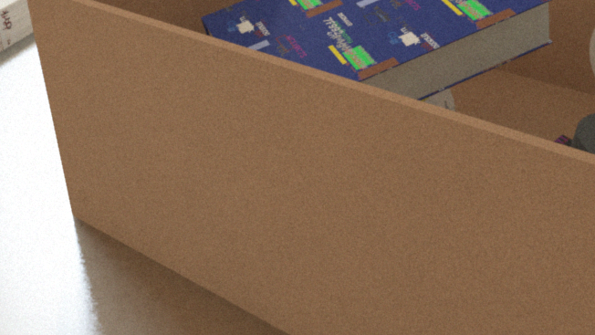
Operator: How far away does the book located at <397, 15> sit from the point where this was shot?
1. 312mm
2. 993mm
3. 557mm
Robot: 3
Operator: What's the range from the camera to the surface at <479, 206>?
1. 361mm
2. 199mm
Robot: 1
Operator: Distance of the surface at <224, 271> from the lens?
1. 3488mm
2. 1843mm
3. 515mm
4. 974mm
Robot: 3
Operator: Hey, which is nearer the camera, the surface at <313, 287> or the surface at <409, 18>?
1. the surface at <313, 287>
2. the surface at <409, 18>
Robot: 1
Operator: At what distance from the camera does the surface at <401, 231> appear?
1. 82mm
2. 181mm
3. 399mm
4. 877mm
Robot: 3
Operator: Distance from the surface at <150, 245> to the surface at <313, 287>?
1. 300mm
2. 624mm
3. 69mm
4. 144mm
Robot: 4
Operator: From the camera, how far is the surface at <130, 82>?
1. 2081mm
2. 498mm
3. 1018mm
Robot: 2
Operator: What distance is the surface at <150, 245> from the camera at?
1. 561mm
2. 354mm
3. 141mm
4. 223mm
Robot: 1
